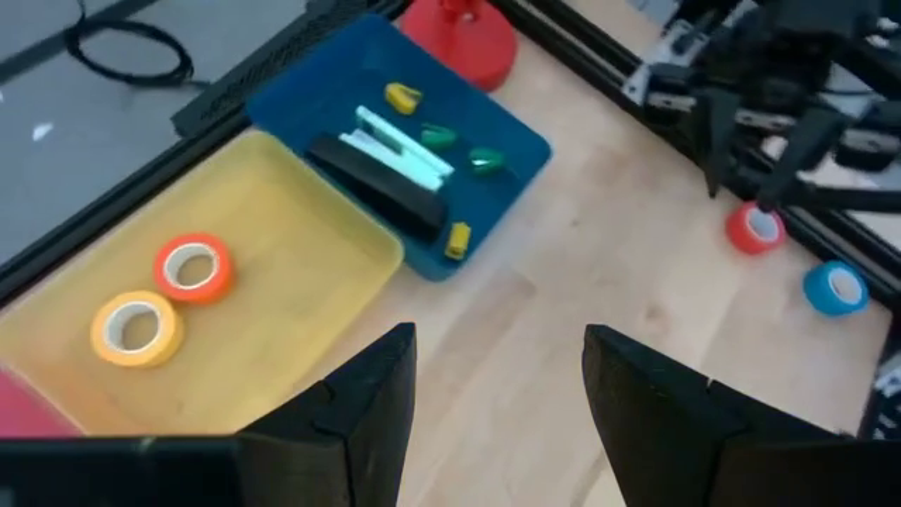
- For alignment with the yellow plastic bin @ (289, 211), would you move the gripper left or right?
[A] right
[B] left
- B
- Are the jaws nearer the black stapler @ (376, 183) or the blue plastic bin @ (514, 134)?
[A] the blue plastic bin
[B] the black stapler
- B
- how far do I still have to push forward to be even with the yellow plastic bin @ (289, 211)
[A] 35.1 centimetres
[B] 22.9 centimetres
[C] 9.7 centimetres
[D] 14.9 centimetres
- A
